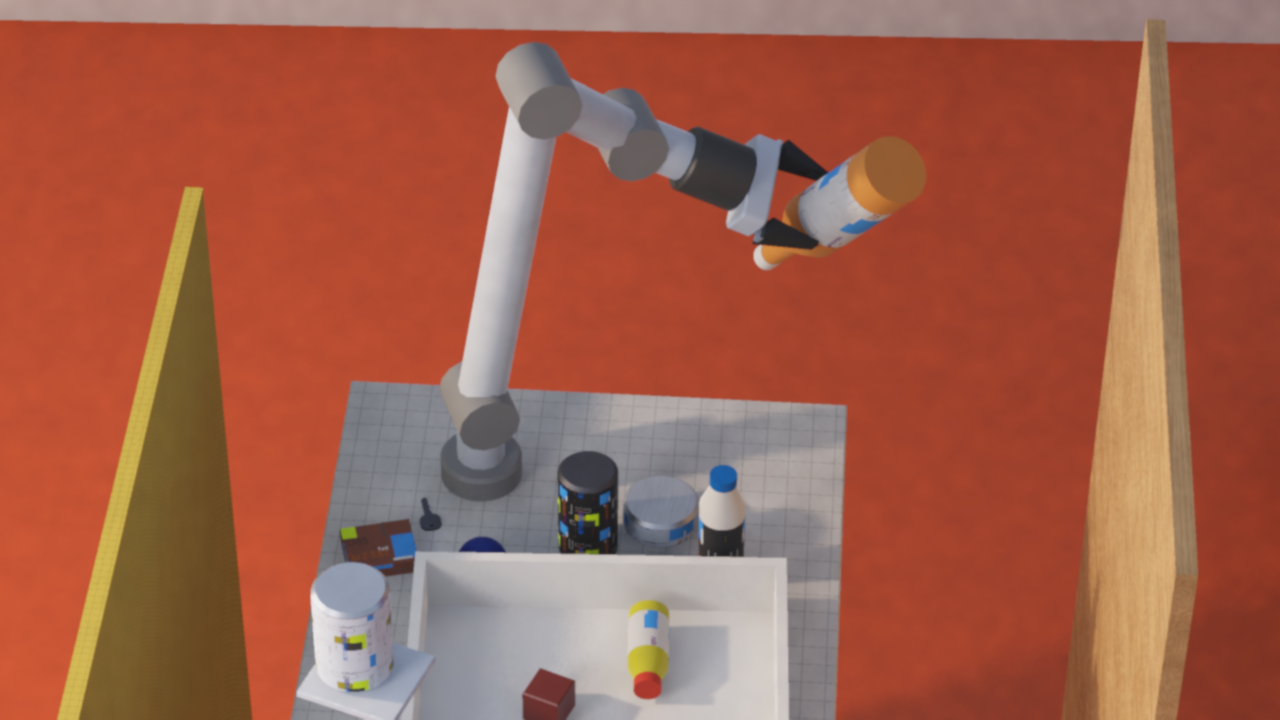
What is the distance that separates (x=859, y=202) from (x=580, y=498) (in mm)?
439

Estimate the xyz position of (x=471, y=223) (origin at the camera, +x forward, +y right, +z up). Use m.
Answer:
(6.066, -0.269, 0.218)

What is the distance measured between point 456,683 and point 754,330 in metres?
1.913

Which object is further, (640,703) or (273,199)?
(273,199)

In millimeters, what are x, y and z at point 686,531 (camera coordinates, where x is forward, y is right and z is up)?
(4197, 51, -190)

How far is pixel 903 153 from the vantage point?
4.082 metres

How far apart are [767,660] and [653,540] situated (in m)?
0.209

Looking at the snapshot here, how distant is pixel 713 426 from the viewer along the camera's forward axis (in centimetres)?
434.8

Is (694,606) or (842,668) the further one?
(842,668)

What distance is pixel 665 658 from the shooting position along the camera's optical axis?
403.1cm

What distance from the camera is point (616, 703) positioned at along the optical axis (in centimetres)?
402.9

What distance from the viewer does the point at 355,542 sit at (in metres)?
4.179

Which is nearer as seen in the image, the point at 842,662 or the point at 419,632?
the point at 419,632

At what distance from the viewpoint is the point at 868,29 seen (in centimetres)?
642.3

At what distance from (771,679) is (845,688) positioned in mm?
1291

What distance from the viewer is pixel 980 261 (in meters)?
6.006

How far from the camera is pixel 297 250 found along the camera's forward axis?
19.735 ft
